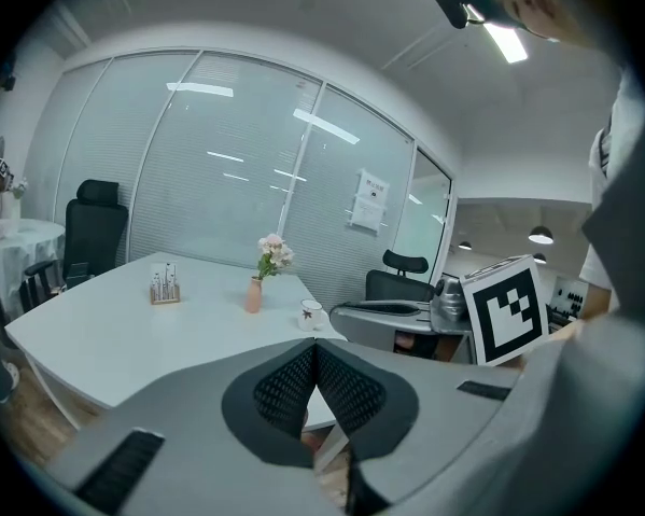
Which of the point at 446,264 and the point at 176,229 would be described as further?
the point at 446,264

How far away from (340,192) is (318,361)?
4.302ft

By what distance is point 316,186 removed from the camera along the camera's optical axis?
117.0 centimetres

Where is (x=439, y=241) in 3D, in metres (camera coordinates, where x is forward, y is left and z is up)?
(1.946, -1.602, 0.212)

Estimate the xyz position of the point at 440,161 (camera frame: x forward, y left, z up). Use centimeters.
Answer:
(162.7, -152.4, 122.8)

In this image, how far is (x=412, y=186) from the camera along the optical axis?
1580 mm

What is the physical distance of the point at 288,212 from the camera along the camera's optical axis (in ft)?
3.72

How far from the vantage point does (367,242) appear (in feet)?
4.73

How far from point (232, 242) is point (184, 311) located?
0.69 m

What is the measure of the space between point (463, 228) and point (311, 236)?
9.173 feet

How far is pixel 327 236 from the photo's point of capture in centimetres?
128.9

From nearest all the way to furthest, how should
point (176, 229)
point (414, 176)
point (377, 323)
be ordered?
point (377, 323) → point (176, 229) → point (414, 176)

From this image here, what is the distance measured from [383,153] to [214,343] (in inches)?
70.15

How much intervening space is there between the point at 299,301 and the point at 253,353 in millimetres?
738

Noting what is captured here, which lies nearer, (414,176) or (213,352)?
(213,352)

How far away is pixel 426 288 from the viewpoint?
40.69 inches

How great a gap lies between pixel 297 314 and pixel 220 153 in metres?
1.13

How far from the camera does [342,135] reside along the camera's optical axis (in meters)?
1.16

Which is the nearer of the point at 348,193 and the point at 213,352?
the point at 213,352

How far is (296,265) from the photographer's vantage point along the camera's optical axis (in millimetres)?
1238

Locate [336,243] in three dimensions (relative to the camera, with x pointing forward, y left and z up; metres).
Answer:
(1.329, -0.115, 0.115)

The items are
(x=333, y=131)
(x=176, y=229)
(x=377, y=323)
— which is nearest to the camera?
(x=377, y=323)

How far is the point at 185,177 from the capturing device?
817 mm
